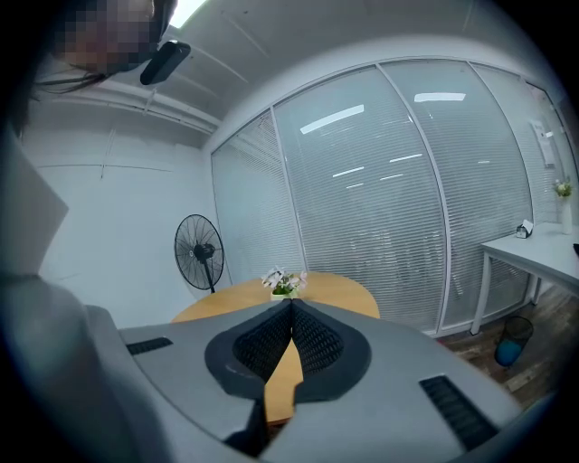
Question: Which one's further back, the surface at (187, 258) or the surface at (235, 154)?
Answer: the surface at (235, 154)

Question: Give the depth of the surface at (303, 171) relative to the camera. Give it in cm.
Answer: 106.7 centimeters

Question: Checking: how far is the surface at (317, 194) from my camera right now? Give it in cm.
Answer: 103.5 centimeters

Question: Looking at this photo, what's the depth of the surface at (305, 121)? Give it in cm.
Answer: 100.8 centimeters

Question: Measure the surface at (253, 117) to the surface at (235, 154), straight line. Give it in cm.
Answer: 47.5 centimeters

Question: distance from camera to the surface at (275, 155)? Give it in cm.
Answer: 117.2 centimeters

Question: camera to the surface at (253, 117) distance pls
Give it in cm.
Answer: 123.4 centimeters

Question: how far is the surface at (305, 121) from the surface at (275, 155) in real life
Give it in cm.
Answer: 40.7 centimeters

